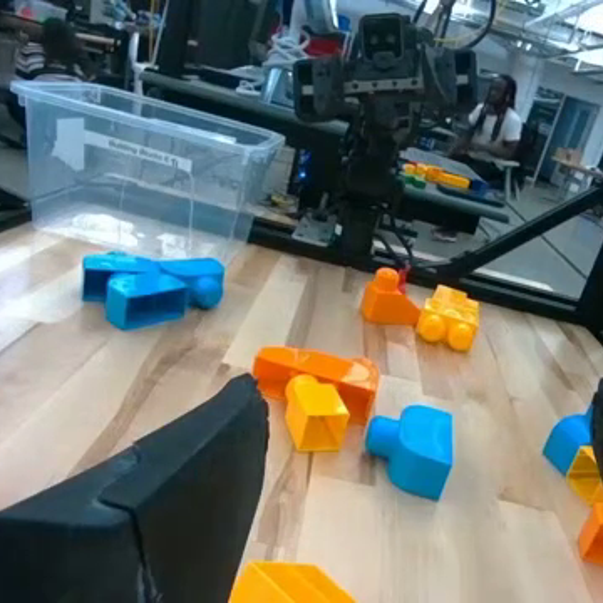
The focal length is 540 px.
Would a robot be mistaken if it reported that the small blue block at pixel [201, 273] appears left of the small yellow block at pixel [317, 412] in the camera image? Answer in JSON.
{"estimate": "no"}
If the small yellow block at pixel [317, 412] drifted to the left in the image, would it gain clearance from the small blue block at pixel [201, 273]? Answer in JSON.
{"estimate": "no"}
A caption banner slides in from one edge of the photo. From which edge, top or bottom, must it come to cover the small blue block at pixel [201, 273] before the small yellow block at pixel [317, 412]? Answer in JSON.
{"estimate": "top"}
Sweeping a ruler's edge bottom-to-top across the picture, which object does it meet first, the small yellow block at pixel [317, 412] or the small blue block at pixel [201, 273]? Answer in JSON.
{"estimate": "the small yellow block"}
